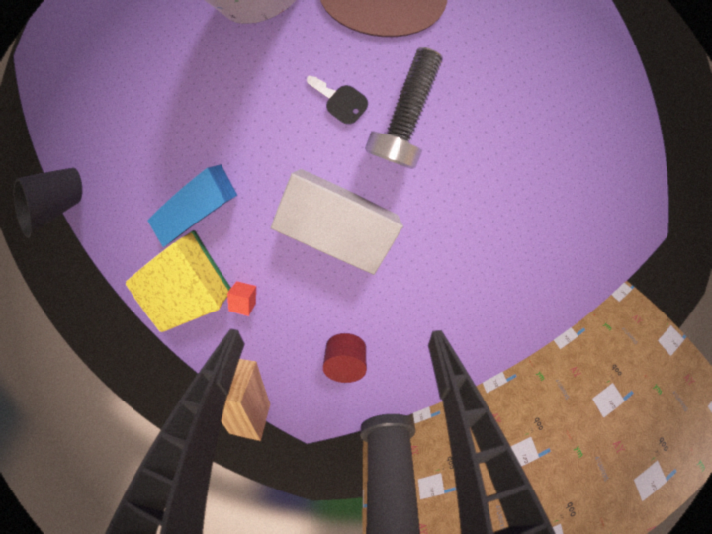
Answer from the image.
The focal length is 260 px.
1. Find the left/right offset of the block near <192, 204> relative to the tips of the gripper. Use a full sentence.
Measured left/right from the fingertips, the block near <192, 204> sits 4.9 in to the left.
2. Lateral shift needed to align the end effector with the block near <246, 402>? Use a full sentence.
I need to move sideways to line up with the block near <246, 402>, and the move is 4.6 in to the left.
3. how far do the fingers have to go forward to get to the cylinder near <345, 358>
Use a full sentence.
For the fingertips to be even with the cylinder near <345, 358>, the arm must advance 2.9 in.
